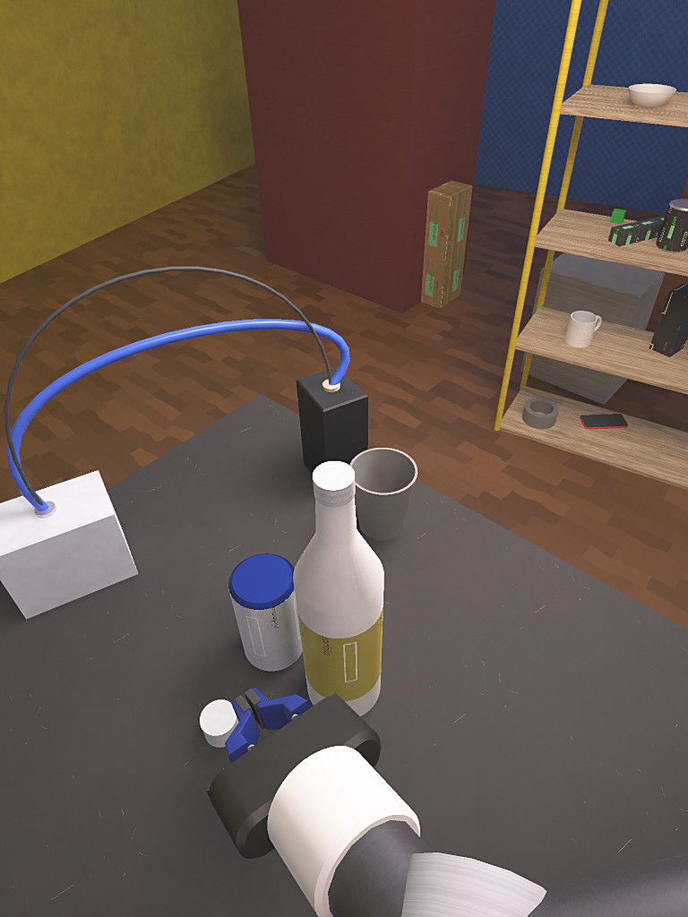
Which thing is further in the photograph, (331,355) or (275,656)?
(331,355)

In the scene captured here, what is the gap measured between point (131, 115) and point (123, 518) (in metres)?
3.239

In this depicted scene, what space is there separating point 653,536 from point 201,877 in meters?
1.535

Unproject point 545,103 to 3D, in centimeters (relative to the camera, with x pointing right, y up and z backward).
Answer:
(111.6, 197.2, -338.4)

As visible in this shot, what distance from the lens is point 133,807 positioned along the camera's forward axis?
1.810ft

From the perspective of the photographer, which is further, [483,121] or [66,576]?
[483,121]

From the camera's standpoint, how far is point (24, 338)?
8.418ft

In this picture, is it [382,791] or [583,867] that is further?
[583,867]

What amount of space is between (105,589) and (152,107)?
3469 mm

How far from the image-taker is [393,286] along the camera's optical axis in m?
2.591

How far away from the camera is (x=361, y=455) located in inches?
29.76

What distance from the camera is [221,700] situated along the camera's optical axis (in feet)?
1.957

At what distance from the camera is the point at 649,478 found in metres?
1.857

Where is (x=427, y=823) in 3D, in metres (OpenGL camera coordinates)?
(0.074, -0.321, -0.536)

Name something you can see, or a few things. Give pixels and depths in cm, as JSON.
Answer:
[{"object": "cup", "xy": [382, 477], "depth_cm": 78.7}, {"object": "cap", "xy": [218, 722], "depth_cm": 58.1}]

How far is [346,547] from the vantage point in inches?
18.26

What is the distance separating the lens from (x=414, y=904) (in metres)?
0.274

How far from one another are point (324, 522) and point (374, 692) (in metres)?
0.242
